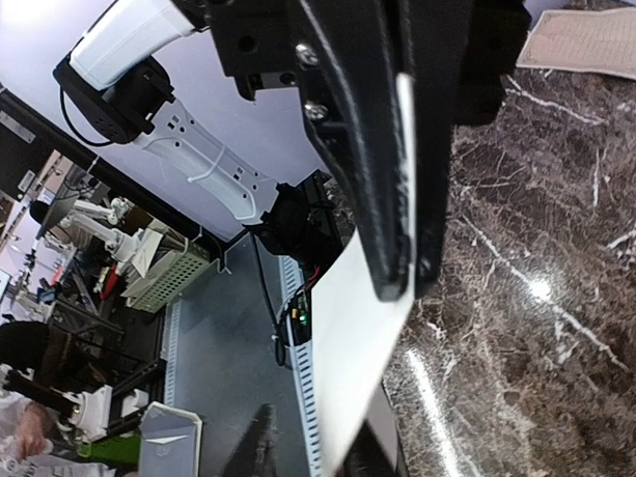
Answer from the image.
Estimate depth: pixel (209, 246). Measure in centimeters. 79.8 cm.
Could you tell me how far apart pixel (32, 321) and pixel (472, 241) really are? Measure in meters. 2.775 m or so.
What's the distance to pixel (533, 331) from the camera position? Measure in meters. 0.309 m.
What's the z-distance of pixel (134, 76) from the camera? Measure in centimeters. 32.5 cm, roughly.
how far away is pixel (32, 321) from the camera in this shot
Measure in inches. Estimated at 76.3 in.
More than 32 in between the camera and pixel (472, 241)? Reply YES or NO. NO
